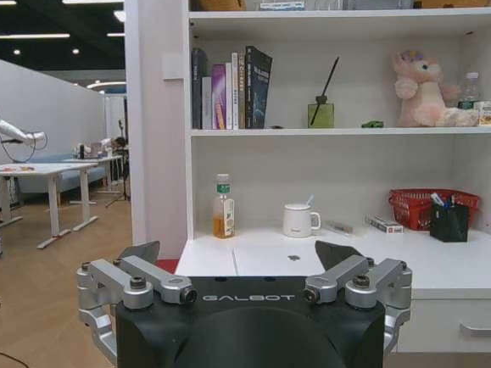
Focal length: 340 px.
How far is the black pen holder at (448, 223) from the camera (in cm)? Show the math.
Physical size ≈ 10.4 cm
Endpoints: (448, 242), (449, 208)
Size in the image = √((449 − 448)² + (242 − 208)²) = 34 px
Distance from the camera = focal length × physical size / size in the image = 340 × 10.4 / 34 = 104.0 cm
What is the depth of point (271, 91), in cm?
123.5
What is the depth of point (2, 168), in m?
3.57
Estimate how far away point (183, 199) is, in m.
1.30
